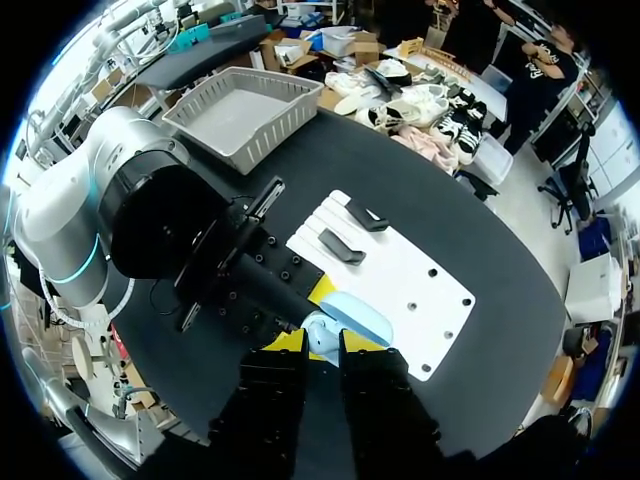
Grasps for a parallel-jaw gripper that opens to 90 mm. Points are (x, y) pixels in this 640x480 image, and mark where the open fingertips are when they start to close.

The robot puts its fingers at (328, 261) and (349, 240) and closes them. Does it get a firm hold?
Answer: Yes

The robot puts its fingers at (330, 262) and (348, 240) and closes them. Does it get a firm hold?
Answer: Yes

